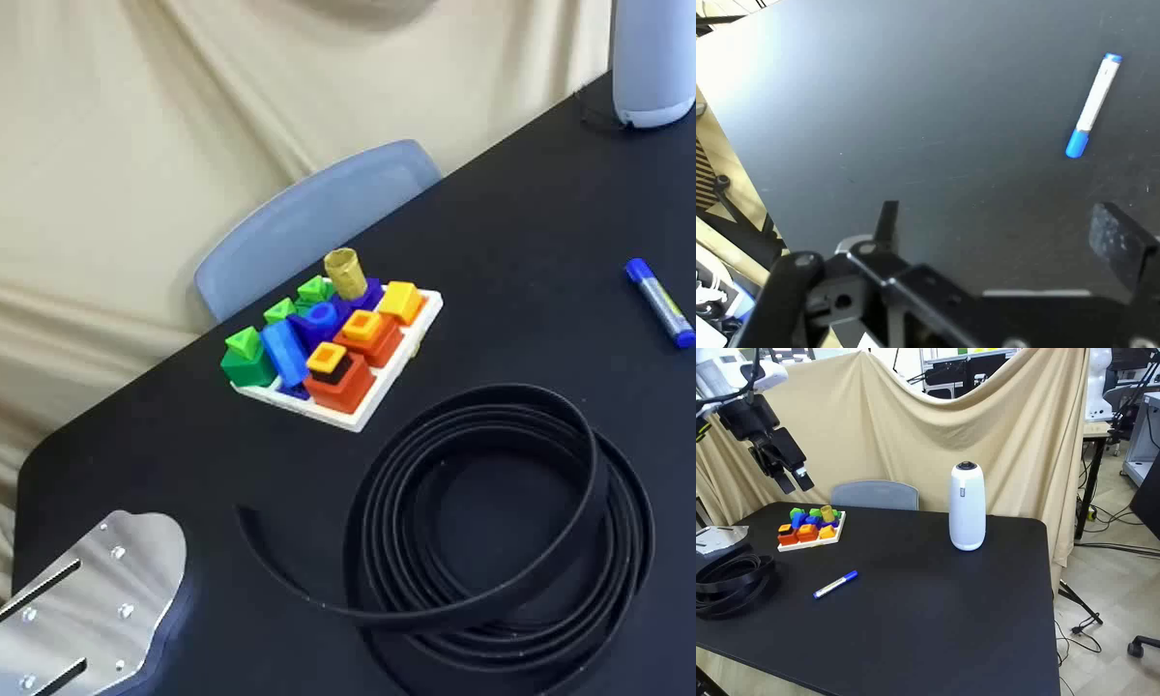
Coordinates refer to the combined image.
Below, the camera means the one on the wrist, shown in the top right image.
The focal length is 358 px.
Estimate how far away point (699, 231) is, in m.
1.159
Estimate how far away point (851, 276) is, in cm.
11.2
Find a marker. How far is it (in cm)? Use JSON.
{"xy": [1096, 100], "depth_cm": 43.0}
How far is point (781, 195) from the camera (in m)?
0.634
